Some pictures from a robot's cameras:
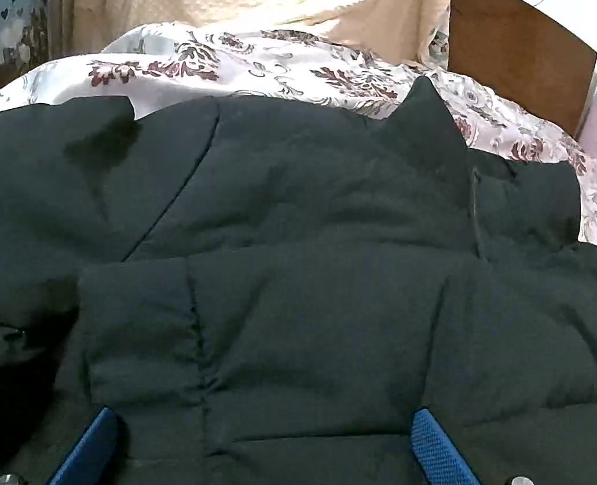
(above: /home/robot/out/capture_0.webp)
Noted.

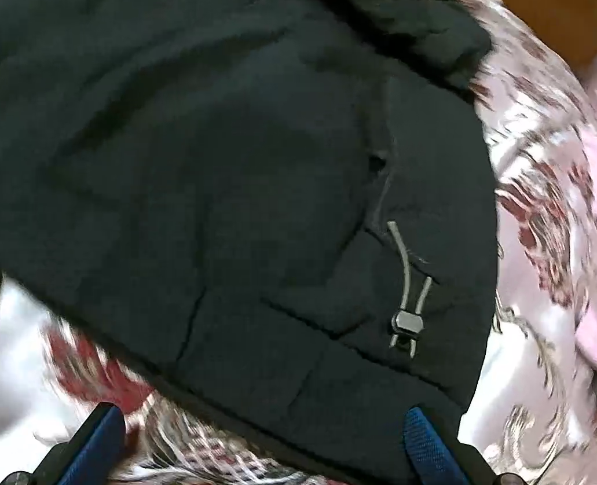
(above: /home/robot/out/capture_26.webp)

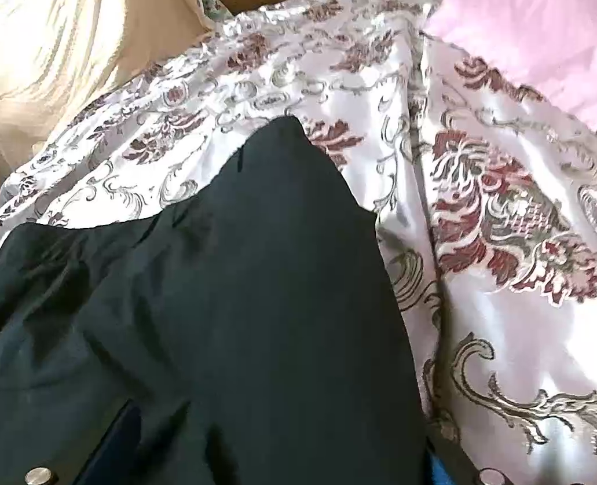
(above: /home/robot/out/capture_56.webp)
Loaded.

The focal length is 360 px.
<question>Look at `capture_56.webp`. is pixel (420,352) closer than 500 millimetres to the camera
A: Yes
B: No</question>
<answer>A: Yes</answer>
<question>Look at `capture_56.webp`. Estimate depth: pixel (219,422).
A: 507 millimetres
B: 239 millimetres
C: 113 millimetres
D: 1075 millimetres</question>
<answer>C: 113 millimetres</answer>
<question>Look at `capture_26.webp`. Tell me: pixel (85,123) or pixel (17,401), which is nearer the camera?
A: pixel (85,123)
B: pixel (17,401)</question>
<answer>B: pixel (17,401)</answer>
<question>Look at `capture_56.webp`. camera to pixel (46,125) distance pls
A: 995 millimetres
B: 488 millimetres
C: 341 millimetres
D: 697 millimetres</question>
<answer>A: 995 millimetres</answer>
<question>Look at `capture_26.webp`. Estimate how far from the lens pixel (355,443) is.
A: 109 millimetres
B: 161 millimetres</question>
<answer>A: 109 millimetres</answer>
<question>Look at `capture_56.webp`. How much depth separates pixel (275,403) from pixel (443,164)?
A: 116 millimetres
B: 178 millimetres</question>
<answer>B: 178 millimetres</answer>
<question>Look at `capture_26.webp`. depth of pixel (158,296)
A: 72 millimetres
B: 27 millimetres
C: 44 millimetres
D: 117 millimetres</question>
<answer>D: 117 millimetres</answer>
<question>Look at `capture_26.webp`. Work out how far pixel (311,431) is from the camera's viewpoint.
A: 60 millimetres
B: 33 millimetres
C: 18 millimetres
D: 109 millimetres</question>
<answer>D: 109 millimetres</answer>
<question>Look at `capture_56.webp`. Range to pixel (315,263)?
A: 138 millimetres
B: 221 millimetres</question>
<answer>A: 138 millimetres</answer>
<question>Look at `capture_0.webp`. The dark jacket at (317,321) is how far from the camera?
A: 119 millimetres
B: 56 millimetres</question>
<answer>A: 119 millimetres</answer>
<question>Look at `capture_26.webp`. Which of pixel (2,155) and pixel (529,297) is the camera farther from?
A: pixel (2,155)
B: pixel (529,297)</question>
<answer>B: pixel (529,297)</answer>
